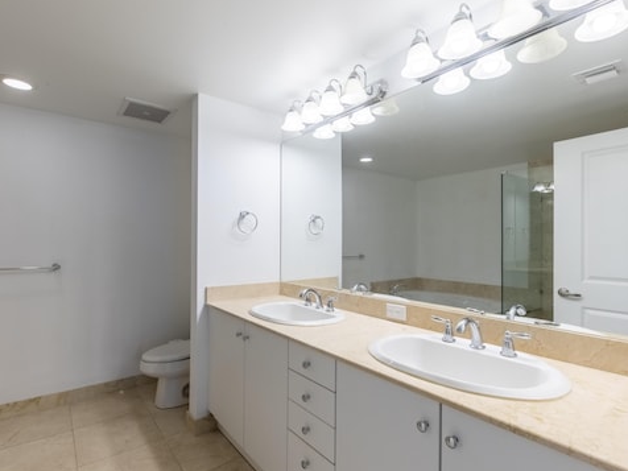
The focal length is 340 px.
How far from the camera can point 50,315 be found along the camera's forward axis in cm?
244

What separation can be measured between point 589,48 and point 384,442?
1.50 metres

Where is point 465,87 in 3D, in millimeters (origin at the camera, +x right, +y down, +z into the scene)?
(686, -679, 1583)

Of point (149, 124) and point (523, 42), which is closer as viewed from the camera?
point (523, 42)

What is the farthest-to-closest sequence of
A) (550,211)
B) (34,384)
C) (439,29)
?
(34,384)
(439,29)
(550,211)

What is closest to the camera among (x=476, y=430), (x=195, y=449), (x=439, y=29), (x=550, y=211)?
(x=476, y=430)

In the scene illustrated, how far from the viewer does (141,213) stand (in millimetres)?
2856

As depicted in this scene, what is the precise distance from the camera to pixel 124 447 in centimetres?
196

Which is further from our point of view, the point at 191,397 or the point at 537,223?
the point at 191,397

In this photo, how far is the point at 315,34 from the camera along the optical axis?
1562 millimetres

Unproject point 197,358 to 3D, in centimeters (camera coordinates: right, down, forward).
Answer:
(-76, 80, 216)

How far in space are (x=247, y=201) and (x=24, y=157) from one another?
1670 mm

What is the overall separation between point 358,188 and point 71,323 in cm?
240

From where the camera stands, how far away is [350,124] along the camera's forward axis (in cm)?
210

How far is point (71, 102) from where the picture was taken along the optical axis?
2.24 metres

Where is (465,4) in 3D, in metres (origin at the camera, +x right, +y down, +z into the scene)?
(0.58, -0.90, 1.34)

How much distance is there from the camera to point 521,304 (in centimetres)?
140

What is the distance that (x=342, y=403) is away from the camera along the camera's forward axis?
1.24m

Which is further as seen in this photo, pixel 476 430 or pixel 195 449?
pixel 195 449

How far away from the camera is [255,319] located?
5.73 ft

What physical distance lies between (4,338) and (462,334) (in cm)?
292

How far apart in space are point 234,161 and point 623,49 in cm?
195

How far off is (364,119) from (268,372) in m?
1.50
